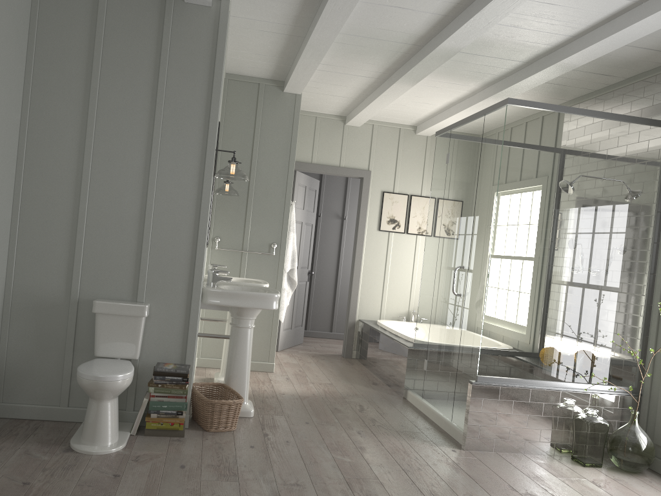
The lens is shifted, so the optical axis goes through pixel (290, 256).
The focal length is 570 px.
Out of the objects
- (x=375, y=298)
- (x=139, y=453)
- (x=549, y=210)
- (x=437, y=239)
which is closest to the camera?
(x=139, y=453)

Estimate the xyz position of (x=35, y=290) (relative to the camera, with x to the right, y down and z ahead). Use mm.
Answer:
(-1573, 209, 3512)

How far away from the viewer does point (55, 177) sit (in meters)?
3.51

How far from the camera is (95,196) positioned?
3543 mm

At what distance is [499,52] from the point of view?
4.13 metres

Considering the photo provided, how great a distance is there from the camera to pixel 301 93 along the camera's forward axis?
5.42 meters

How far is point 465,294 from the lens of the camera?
413cm

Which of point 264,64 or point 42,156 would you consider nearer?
point 42,156

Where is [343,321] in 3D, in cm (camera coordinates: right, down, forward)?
(73, 91, 799)

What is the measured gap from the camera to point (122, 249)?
3576 millimetres

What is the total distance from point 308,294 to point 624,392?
14.7ft

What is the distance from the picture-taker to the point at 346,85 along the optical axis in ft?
17.5

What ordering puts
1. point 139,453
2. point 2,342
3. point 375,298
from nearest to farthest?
point 139,453 → point 2,342 → point 375,298

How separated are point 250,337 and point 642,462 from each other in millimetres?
2656

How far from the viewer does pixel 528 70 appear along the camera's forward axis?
4.32 m

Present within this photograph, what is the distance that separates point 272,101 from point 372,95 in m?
0.97

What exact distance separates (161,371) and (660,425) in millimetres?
3261

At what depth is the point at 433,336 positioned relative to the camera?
462 centimetres

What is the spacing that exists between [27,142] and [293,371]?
130 inches

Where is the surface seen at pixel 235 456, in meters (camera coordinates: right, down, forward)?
(-0.32, 1.14, 3.27)

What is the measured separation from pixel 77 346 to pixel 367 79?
3.32 m

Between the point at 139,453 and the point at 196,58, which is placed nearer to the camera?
the point at 139,453

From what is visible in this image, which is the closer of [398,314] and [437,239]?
[437,239]
